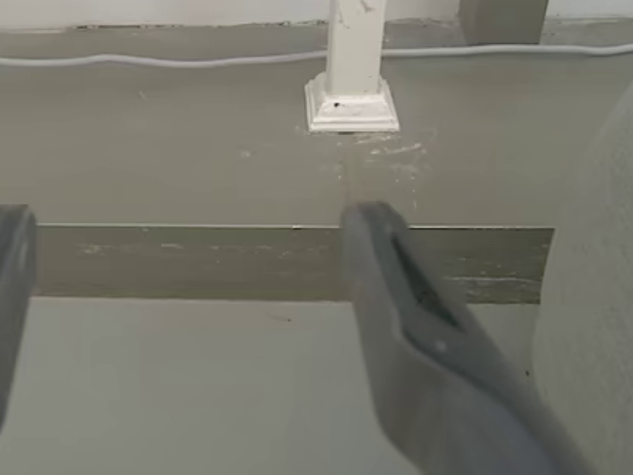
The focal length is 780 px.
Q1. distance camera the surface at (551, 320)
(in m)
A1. The camera is 0.410 m from the surface at (551, 320).

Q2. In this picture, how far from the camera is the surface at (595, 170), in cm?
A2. About 36.2 cm from the camera.

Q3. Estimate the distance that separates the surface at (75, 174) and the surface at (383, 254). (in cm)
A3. I'd say 53.2 cm.

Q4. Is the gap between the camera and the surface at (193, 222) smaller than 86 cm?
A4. yep

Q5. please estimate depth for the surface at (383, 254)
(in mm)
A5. Roughly 98 mm from the viewpoint.

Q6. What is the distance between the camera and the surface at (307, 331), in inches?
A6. 22.7 in or so.

